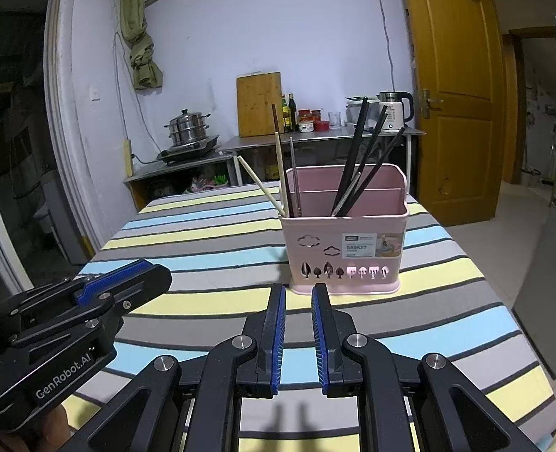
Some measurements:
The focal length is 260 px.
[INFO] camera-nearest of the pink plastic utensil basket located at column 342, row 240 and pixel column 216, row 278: pink plastic utensil basket located at column 342, row 240
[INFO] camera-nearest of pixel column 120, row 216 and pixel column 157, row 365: pixel column 157, row 365
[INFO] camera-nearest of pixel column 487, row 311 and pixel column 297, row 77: pixel column 487, row 311
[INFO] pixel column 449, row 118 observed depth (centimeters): 122.9
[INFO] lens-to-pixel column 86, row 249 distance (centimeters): 136.3
